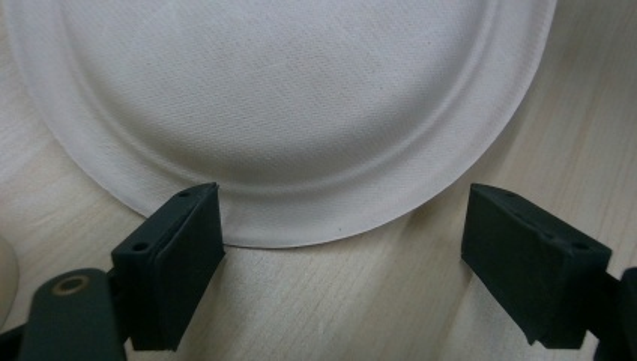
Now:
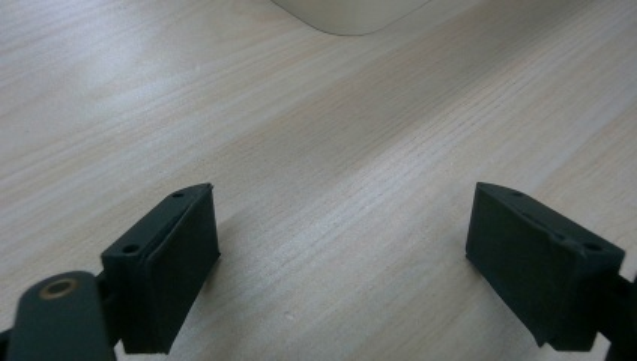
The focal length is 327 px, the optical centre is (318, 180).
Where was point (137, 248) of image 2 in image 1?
on the gripper
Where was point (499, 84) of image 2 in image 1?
out of view
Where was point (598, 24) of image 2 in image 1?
out of view
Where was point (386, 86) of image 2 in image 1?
out of view
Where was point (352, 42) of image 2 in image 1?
out of view
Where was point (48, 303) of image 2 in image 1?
on the gripper
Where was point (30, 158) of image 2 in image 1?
out of view
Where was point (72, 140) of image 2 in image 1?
out of view
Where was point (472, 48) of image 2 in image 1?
out of view
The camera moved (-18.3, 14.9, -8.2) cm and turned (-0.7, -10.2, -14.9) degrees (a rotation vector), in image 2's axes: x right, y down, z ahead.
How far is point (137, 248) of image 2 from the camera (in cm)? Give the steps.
In image 1: it moves with the camera, so can't triangulate
Depth by eye ≈ 5.8 cm
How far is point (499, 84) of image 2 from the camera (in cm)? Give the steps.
In image 1: out of view, so can't triangulate
Depth by eye ≈ 14.2 cm
